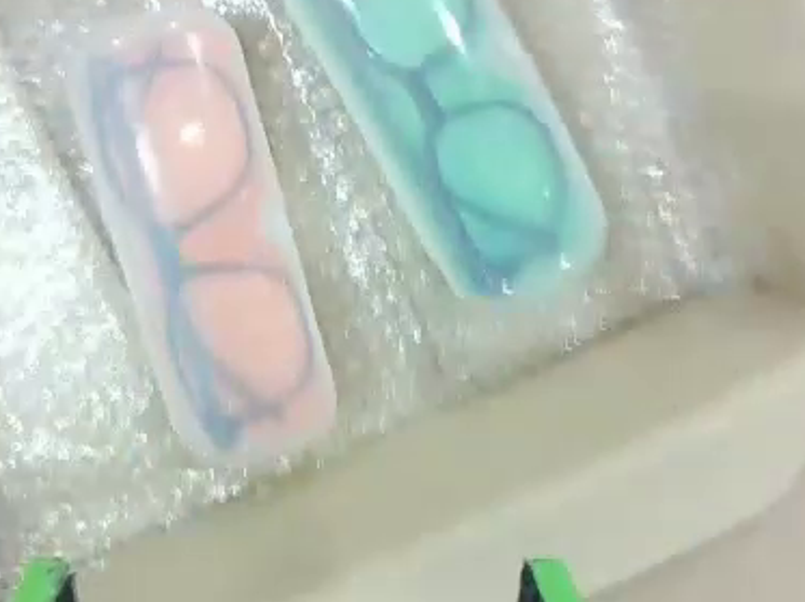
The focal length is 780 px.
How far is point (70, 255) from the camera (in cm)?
28.2
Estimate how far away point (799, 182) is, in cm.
21.3
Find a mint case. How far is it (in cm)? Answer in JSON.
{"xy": [439, 85], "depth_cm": 24.3}
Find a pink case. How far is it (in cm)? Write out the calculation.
Pixel: (201, 236)
Edge pixels: (121, 263), (288, 217)
Span in pixels = sqrt((288 - 121)^2 + (263 - 217)^2) = 173 px
True span: about 6.5 cm
Distance = focal length * true span / span in pixels = 780 * 6.5 / 173 = 29.3 cm
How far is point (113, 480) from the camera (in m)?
0.307
